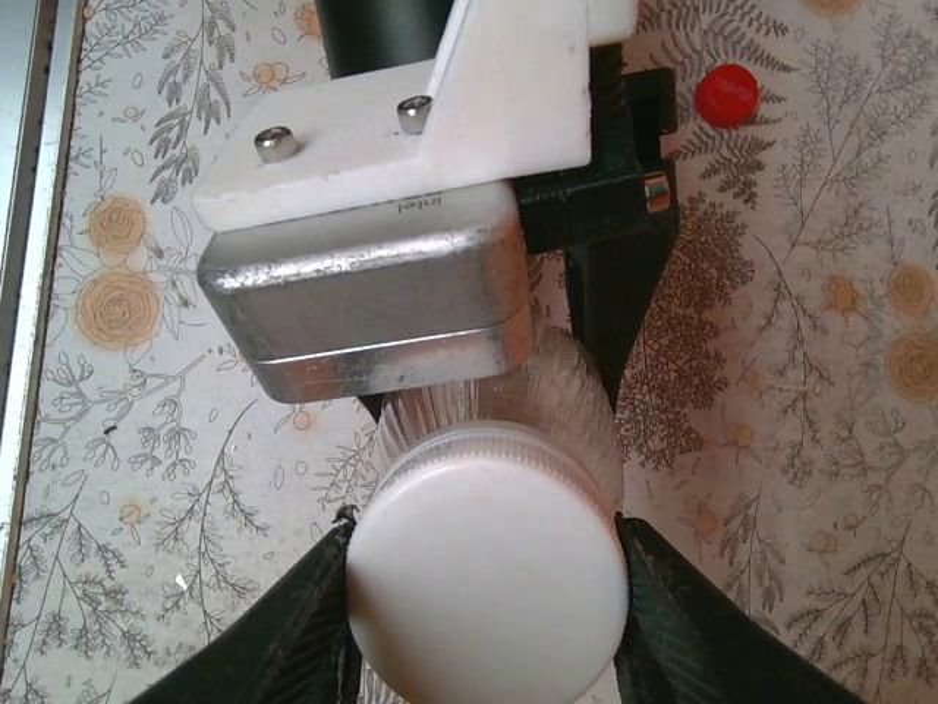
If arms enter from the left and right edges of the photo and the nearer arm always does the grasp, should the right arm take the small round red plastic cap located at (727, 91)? Yes
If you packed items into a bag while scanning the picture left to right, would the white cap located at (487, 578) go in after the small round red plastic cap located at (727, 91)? No
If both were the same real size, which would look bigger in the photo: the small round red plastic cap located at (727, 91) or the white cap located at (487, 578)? The white cap
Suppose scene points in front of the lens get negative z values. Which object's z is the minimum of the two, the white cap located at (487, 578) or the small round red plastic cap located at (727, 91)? The small round red plastic cap
